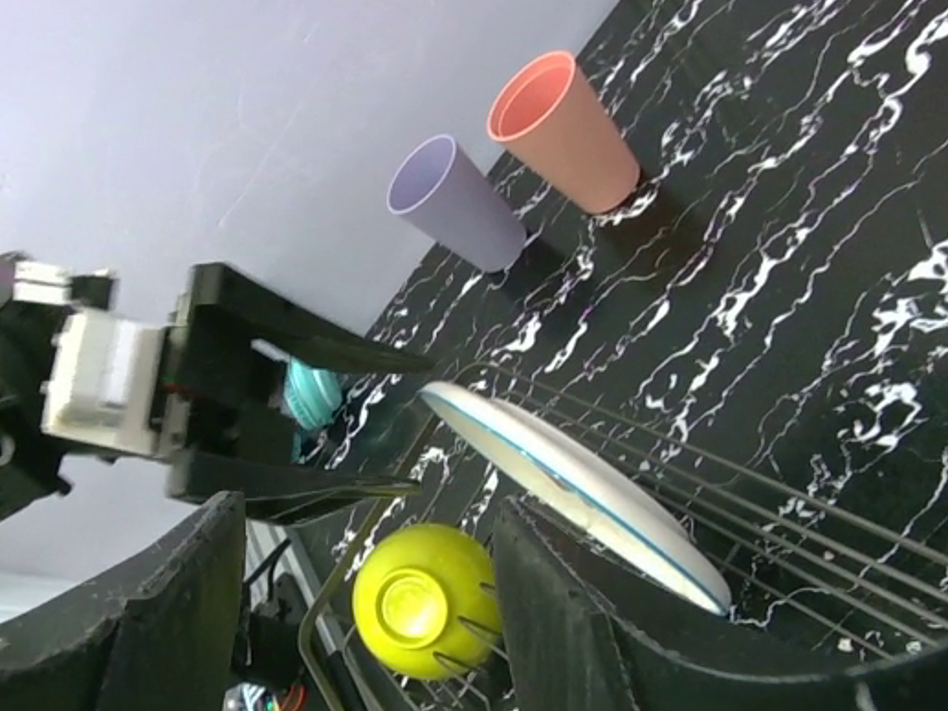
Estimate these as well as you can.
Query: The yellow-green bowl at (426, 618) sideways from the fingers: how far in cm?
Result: right by 3.8
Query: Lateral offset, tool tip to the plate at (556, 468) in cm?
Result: right by 8.7
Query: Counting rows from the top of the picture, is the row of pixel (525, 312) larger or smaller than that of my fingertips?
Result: Smaller.
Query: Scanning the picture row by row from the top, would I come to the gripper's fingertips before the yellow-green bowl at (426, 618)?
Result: Yes.
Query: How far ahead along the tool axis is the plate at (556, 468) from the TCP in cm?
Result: 10.8
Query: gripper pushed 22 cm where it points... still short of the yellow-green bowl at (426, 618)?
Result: No.
